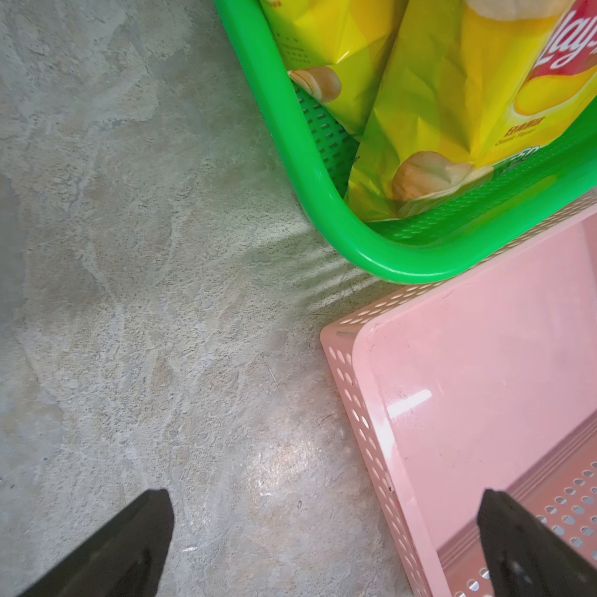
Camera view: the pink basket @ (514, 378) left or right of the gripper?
My answer: right.
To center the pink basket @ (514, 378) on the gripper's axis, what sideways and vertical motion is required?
It's 173 millimeters to the right and 105 millimeters down.
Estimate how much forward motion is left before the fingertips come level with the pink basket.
The pink basket: 188 millimeters.
